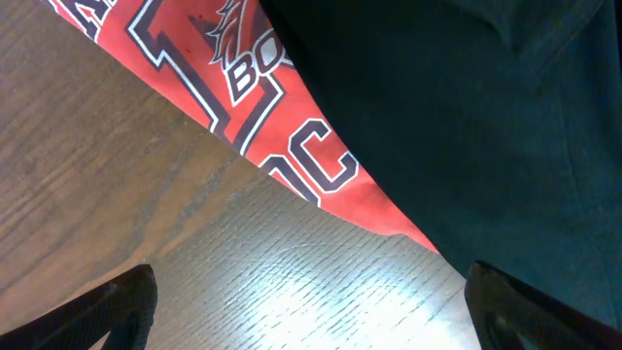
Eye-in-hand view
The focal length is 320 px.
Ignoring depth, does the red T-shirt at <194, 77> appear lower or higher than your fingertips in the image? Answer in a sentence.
In the image, the red T-shirt at <194, 77> appears higher than the fingertips.

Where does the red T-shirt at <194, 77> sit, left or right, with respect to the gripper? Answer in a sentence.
Aligning the TCP with the red T-shirt at <194, 77> requires a shift to the left.

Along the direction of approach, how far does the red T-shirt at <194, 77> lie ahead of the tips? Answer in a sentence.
Moving straight along its axis, the tool tip reaches the level of the red T-shirt at <194, 77> after 13.3 cm.

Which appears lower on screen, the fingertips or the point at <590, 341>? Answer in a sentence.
The point at <590, 341> is lower in the 2D image.

